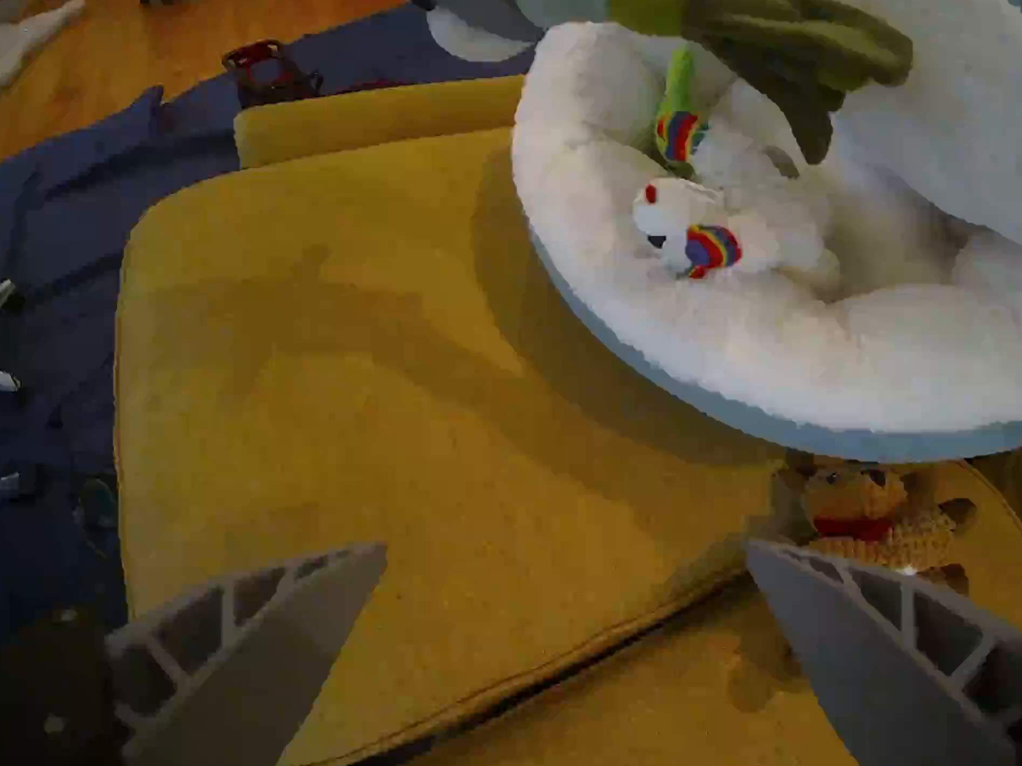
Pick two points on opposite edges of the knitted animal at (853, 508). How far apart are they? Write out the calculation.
Real span: about 12.4 cm
Edges: (786, 489), (956, 537)
Span in pixels = sqrt((956 - 786)^2 + (537 - 489)^2) = 177 px
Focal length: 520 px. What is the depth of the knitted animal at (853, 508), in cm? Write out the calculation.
Depth = focal length * real span / span in pixels = 520 * 12.4 / 177 = 36.4 cm
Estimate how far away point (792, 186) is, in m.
0.315
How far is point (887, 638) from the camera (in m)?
0.068
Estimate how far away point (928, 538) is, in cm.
31.3
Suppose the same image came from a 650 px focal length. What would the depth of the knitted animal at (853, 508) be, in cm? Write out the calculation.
Depth = focal length * real span / span in pixels = 650 * 12.4 / 177 = 45.5 cm
